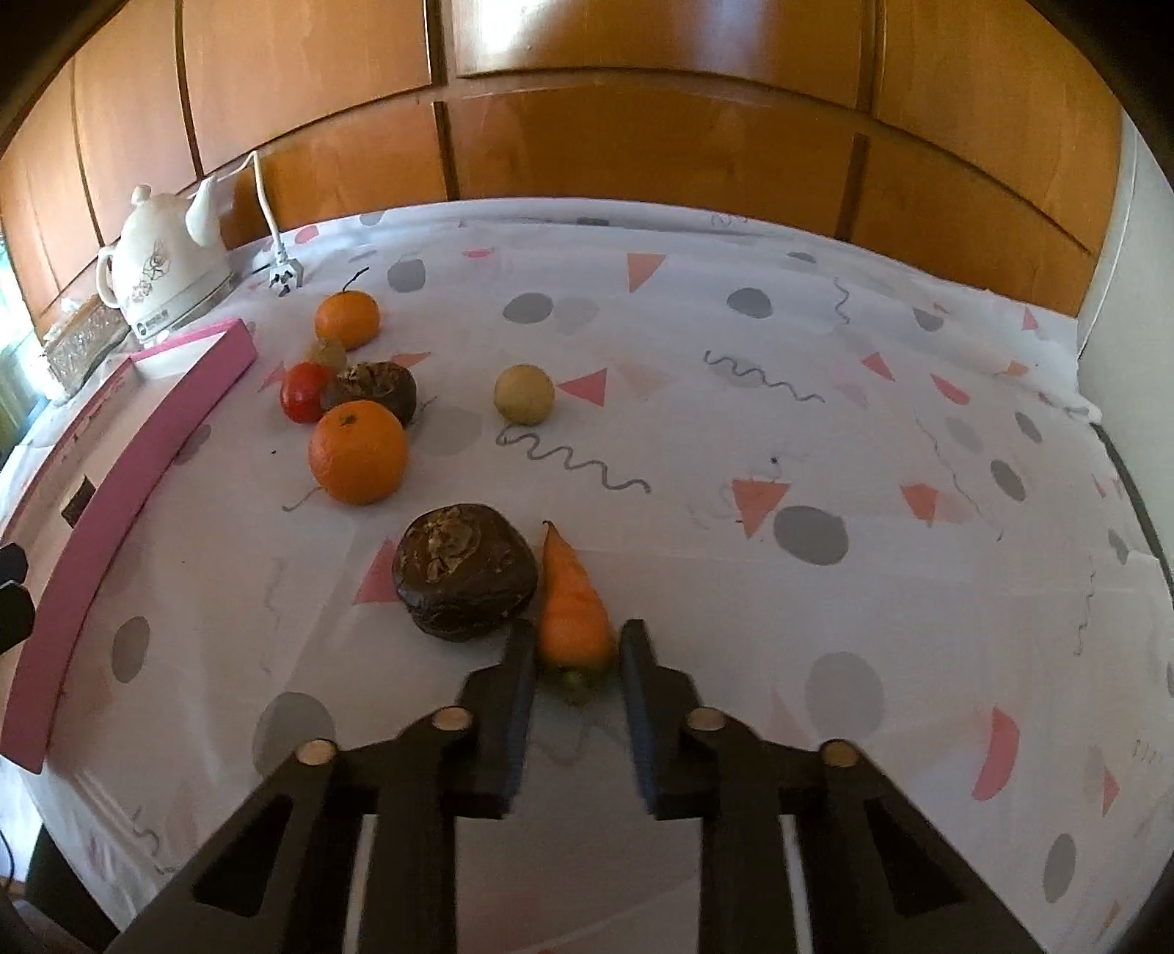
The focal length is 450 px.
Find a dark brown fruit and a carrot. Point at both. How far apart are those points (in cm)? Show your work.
Dark brown fruit: at (462, 571), depth ≈ 11.8 cm
Carrot: at (577, 647), depth ≈ 10.6 cm
Gap in the image plane ≈ 3.5 cm
Depth gap = 11.8 − 10.6 = 1.2 cm
Total distance = √(gap in the image plane² + depth gap²) = √(3.5² + 1.2²) = 3.7 cm
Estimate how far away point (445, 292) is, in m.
0.265
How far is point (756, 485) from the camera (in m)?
0.164
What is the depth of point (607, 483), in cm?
16.5
